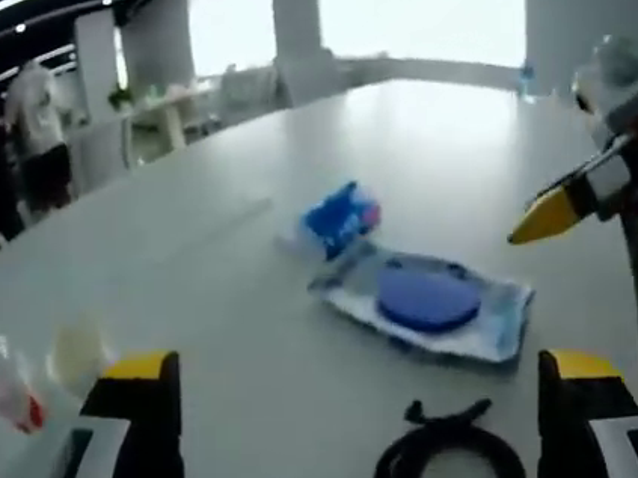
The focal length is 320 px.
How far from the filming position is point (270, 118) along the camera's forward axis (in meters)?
1.153

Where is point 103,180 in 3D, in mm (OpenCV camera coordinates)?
(-1090, -269, 1320)

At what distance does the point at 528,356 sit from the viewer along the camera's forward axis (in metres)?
0.227

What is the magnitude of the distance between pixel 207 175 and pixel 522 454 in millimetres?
747

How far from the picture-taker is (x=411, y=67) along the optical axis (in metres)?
2.111

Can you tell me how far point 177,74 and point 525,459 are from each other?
17.464 ft

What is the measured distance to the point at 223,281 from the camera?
38.1 centimetres

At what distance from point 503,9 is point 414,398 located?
7.620 feet

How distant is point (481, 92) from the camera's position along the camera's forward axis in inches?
54.55

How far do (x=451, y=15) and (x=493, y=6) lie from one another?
0.324 metres

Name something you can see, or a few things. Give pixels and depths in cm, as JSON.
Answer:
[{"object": "blue tissue pack", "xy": [340, 214], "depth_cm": 44.4}, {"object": "white bench", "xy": [465, 137], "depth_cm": 73.7}, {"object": "blue disc", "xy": [427, 299], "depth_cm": 29.6}]

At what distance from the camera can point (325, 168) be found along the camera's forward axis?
649 mm

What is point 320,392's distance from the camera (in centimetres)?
24.3

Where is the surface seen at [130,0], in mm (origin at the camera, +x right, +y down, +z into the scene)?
(-3546, -4064, 3749)

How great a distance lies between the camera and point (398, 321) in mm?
281

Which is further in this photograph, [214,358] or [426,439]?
[214,358]

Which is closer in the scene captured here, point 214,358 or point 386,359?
point 386,359
